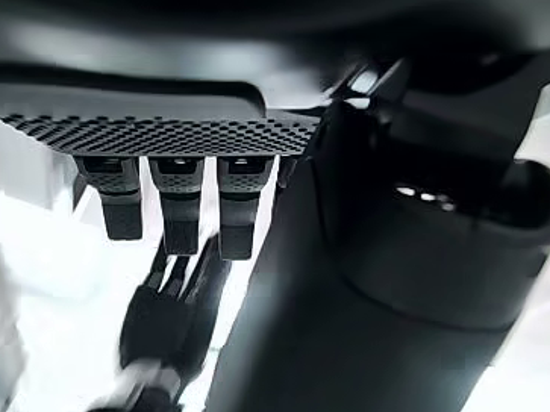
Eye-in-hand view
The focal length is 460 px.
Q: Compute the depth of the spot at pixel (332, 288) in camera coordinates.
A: 0.066 m
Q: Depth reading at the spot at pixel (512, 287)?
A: 0.065 m
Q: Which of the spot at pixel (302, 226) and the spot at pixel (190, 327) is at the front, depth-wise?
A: The spot at pixel (302, 226)
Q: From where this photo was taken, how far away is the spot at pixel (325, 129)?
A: 0.067 m
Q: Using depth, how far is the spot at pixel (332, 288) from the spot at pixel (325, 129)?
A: 0.023 m
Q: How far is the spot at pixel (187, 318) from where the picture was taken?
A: 0.354 m
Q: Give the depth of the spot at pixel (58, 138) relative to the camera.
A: 0.095 m
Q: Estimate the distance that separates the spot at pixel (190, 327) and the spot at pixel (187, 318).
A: 0.008 m
